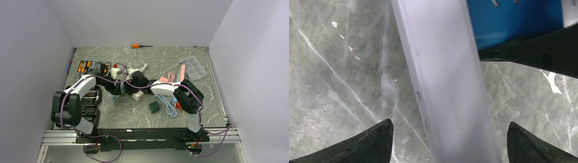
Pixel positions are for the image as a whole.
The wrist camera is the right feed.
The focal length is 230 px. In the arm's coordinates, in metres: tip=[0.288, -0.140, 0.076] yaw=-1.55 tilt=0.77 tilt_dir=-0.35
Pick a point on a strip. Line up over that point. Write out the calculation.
Strip: at (448, 91)
Going straight down, the gripper lands at: (450, 124)
Offset right in the picture: about -0.013 m
Offset up in the picture: about 0.028 m
Picture right, in the arm's axes = (cos(yaw), sin(yaw)) = (cos(-1.55), sin(-1.55)) = (0.021, -1.000)
Picture up, in the arm's axes = (-sin(yaw), cos(yaw)) = (1.000, 0.021)
Move = offset right * picture right + offset up * picture up = -0.013 * (0.021, -1.000) + 0.028 * (1.000, 0.021) = (0.028, 0.014) m
New position = tip + move = (0.288, -0.140) + (0.028, 0.014) = (0.316, -0.126) m
Length of the move = sqrt(0.028^2 + 0.014^2) = 0.031 m
Lined up to begin with (within 0.02 m)? 0.031 >= 0.02, so no
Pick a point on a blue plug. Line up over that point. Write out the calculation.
Blue plug: at (516, 1)
Going straight down, the gripper lands at: (450, 124)
Offset right in the picture: about 0.032 m
Offset up in the picture: about 0.073 m
Picture right, in the arm's axes = (cos(yaw), sin(yaw)) = (cos(-1.55), sin(-1.55)) = (0.021, -1.000)
Picture up, in the arm's axes = (-sin(yaw), cos(yaw)) = (1.000, 0.021)
Move = offset right * picture right + offset up * picture up = 0.032 * (0.021, -1.000) + 0.073 * (1.000, 0.021) = (0.074, -0.030) m
New position = tip + move = (0.288, -0.140) + (0.074, -0.030) = (0.362, -0.170) m
Length of the move = sqrt(0.074^2 + (-0.030)^2) = 0.080 m
Lined up to begin with (within 0.02 m)? 0.080 >= 0.02, so no
